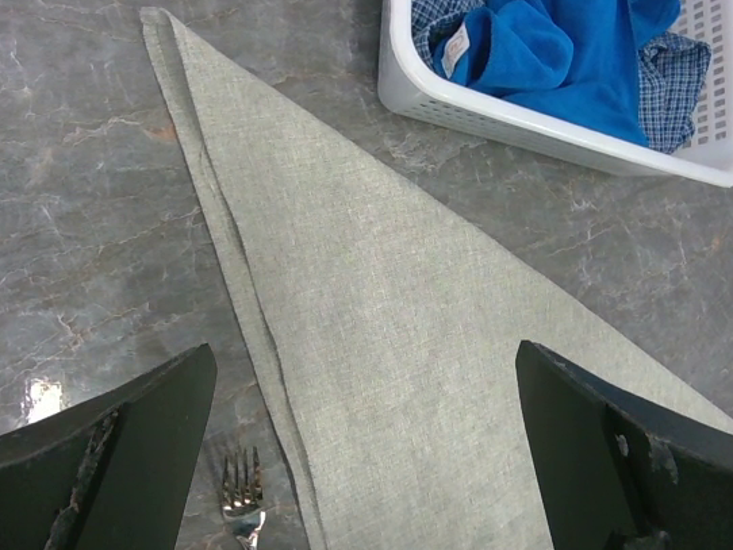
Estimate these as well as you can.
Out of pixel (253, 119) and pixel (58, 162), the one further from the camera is pixel (253, 119).
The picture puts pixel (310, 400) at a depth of 36.9 cm.
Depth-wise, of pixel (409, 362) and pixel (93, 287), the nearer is pixel (93, 287).
